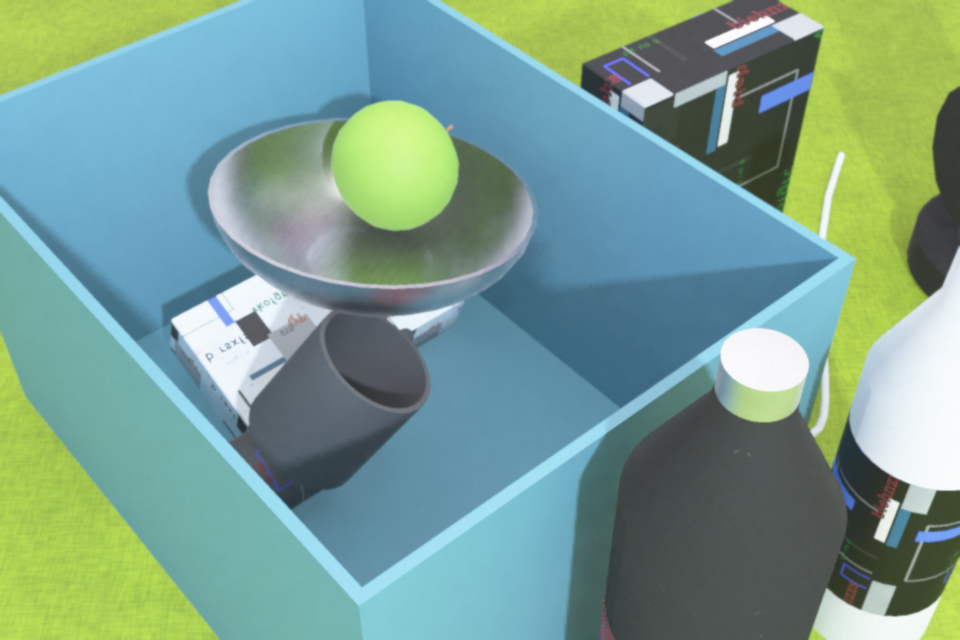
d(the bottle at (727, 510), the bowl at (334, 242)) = 36.6 cm
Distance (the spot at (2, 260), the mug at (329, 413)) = 20.0 cm
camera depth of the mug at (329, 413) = 66.3 cm
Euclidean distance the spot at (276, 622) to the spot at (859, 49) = 81.6 cm
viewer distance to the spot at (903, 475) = 59.2 cm
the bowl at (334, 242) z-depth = 74.5 cm
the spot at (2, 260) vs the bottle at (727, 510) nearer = the bottle at (727, 510)
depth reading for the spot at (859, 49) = 114.1 cm
